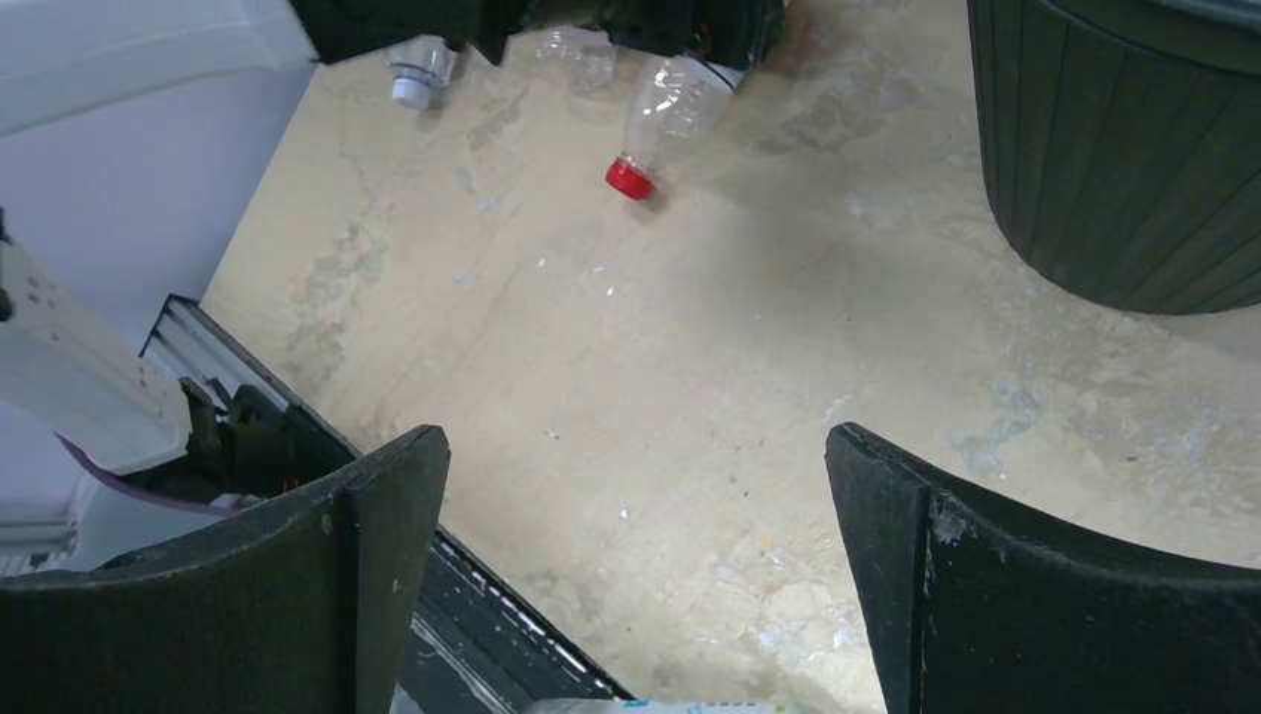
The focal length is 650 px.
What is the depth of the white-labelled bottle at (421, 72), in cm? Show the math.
Real size: about 5.4 cm
Endpoints: (395, 78), (452, 66)
Apparent size = sqrt((452 - 395)^2 + (78 - 66)^2) = 58 px
Depth = focal length * real size / apparent size = 650 * 5.4 / 58 = 60.5 cm
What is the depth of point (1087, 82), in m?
0.170
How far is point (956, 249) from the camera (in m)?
0.389
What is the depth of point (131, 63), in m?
0.237
